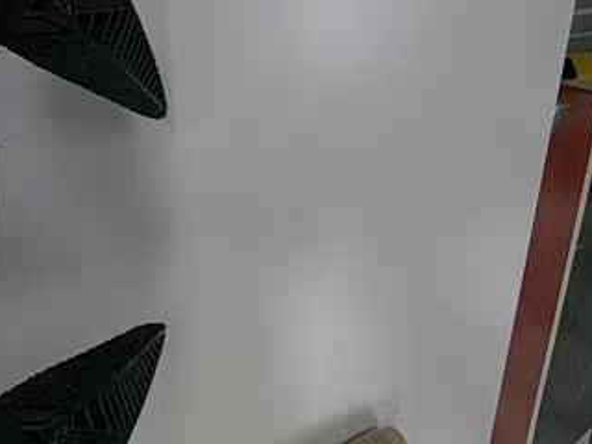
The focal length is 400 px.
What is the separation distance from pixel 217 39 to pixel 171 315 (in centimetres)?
14.3

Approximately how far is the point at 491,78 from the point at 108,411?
34.2cm

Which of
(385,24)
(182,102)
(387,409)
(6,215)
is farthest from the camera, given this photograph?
(387,409)

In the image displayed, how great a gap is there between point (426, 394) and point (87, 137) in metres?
0.359

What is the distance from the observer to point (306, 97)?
231 millimetres

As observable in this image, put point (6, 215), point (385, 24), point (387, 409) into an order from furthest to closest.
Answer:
point (387, 409), point (385, 24), point (6, 215)

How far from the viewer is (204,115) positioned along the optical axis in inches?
7.95

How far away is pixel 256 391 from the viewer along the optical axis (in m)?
0.262

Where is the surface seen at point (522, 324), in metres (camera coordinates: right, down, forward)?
(1.396, 0.634, 2.361)

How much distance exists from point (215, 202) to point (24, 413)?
119 mm

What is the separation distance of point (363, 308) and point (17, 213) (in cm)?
22.0

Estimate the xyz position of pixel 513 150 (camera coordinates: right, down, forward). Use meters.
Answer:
(0.206, -0.068, 0.364)

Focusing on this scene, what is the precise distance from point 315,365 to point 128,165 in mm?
185

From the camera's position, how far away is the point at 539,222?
2.186m

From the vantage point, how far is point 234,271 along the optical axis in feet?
0.762

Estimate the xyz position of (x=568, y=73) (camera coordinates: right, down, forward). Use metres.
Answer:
(1.236, -0.676, 1.711)

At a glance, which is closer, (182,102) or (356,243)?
(182,102)

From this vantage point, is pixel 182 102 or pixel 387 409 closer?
pixel 182 102

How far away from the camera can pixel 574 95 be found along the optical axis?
207.7 centimetres

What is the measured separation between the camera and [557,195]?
2.234 metres

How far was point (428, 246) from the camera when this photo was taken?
32.6 cm

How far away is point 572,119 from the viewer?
83.85 inches

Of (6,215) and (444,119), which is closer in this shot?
(6,215)
